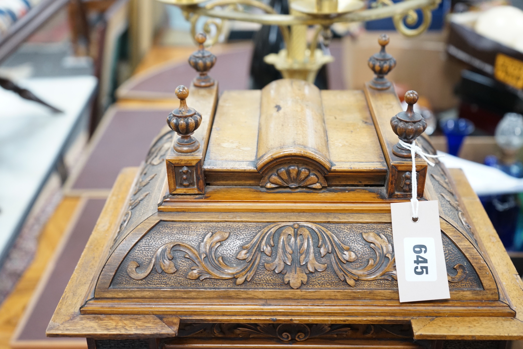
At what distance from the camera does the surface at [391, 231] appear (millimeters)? Close to 791 millimeters.
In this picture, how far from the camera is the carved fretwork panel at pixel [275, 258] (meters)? About 0.785 meters.
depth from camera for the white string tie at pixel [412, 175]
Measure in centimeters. That's 77.1 centimeters.
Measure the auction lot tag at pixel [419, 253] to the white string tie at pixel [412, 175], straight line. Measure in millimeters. It comes to 80 millimeters.
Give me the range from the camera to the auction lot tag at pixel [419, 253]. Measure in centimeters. It's 77.7 centimeters away.
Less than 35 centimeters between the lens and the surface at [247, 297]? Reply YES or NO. NO.
